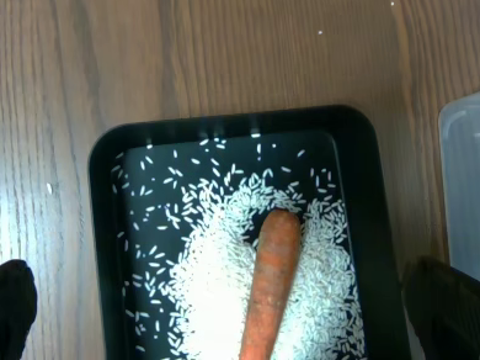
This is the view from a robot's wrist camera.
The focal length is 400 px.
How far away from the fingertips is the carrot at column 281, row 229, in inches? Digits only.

7.0

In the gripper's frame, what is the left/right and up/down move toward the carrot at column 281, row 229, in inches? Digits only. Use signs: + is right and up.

(1.7, -3.9)

